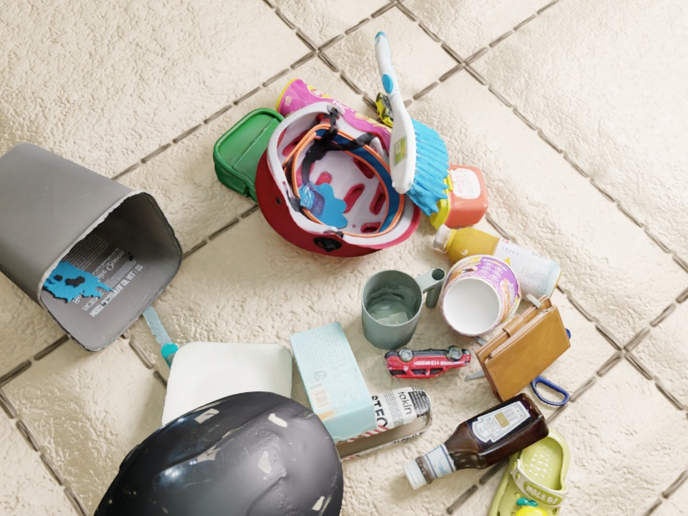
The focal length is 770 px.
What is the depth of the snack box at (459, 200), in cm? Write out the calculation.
Opposite edges: (459, 165), (459, 228)
Physical size ≈ 9.6 cm
Size in pixels = 228 - 165 = 63 px
Depth = focal length * physical size / size in pixels = 770 * 9.6 / 63 = 117.3 cm
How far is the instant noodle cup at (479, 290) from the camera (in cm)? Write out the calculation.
Opposite edges: (479, 254), (479, 337)
Physical size ≈ 11.4 cm
Size in pixels = 337 - 254 = 83 px
Depth = focal length * physical size / size in pixels = 770 * 11.4 / 83 = 105.8 cm
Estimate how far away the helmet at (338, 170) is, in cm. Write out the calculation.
Opposite edges: (260, 210), (420, 210)
Physical size ≈ 23.1 cm
Size in pixels = 420 - 260 = 160 px
Depth = focal length * physical size / size in pixels = 770 * 23.1 / 160 = 111.2 cm
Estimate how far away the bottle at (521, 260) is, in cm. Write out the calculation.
Opposite edges: (436, 232), (556, 286)
Physical size ≈ 19.3 cm
Size in pixels = sqrt((556 - 436)^2 + (286 - 232)^2) = 132 px
Depth = focal length * physical size / size in pixels = 770 * 19.3 / 132 = 112.6 cm
